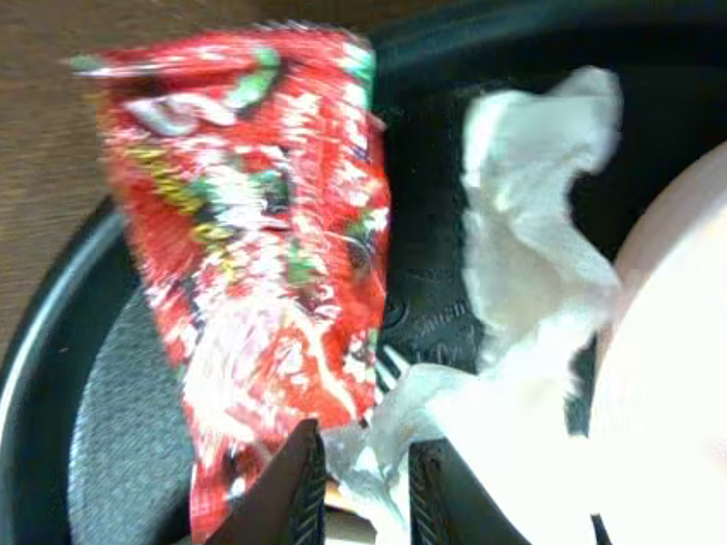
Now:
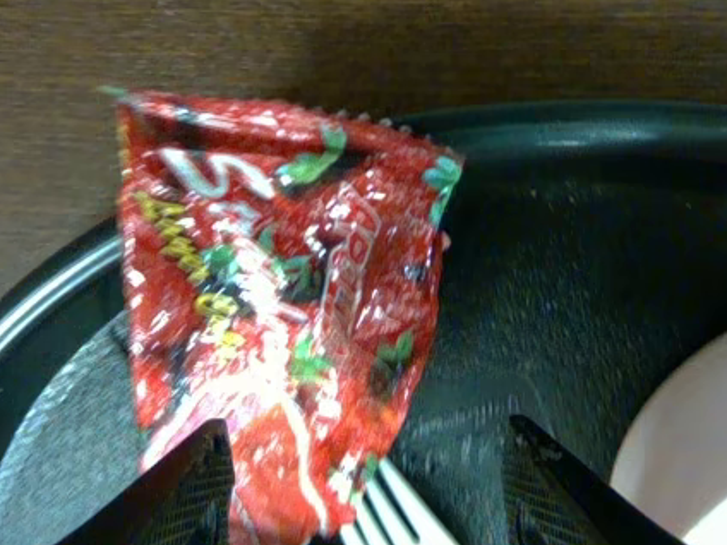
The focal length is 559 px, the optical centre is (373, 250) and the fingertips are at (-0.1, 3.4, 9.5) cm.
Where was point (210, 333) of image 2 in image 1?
[212, 259]
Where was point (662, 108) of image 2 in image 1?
out of view
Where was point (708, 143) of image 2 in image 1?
[600, 11]
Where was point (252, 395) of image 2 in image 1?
[262, 310]
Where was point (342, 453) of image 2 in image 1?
[348, 338]
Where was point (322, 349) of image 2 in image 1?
[308, 249]
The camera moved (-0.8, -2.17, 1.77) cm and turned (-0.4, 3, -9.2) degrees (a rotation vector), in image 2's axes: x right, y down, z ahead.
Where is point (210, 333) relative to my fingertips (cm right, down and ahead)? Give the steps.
Match in image 1: (212, 259)
Lens distortion: small
With the camera's turn undone = (212, 259) rotated by (0.4, -3, 9.2) degrees = (181, 227)
Parallax in y = 227 - 333 = -106 px
Pixels from centre = 227 - 250 = -23 px
Depth = (focal length * move down - pixels from centre * move ahead) / parallax = (559 * (-2.17) - (-23) * 1.77) / (-106) = (-1213.03 - (-40.71)) / (-106) = -1172.32 / (-106) = 11.1 cm
Right of the camera = (x - centre x) * depth / focal length = (210 - 373) * 11.1 / 559 = -3.2 cm
Down from the camera = (y - centre y) * depth / focal length = (333 - 250) * 11.1 / 559 = 1.6 cm
From the fingertips = (right, down, depth) - fingertips = (-3.2, 1.6, 11.1) - (-0.1, 3.4, 9.5) = (-3.1, -1.8, 1.6) cm
Between the fingers? no
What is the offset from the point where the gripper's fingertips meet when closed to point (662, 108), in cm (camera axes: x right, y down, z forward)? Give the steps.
Match in image 1: out of view, so can't triangulate
Depth by eye ≈ 8.9 cm
Right of the camera = (x - centre x) * depth / focal length = (662 - 373) * 8.9 / 559 = 4.6 cm
Down from the camera = (y - centre y) * depth / focal length = (108 - 250) * 8.9 / 559 = -2.3 cm
From the fingertips = (right, down, depth) - fingertips = (4.6, -2.3, 8.9) - (-0.1, 3.4, 9.5) = (4.7, -5.7, -0.6) cm
Between the fingers? no
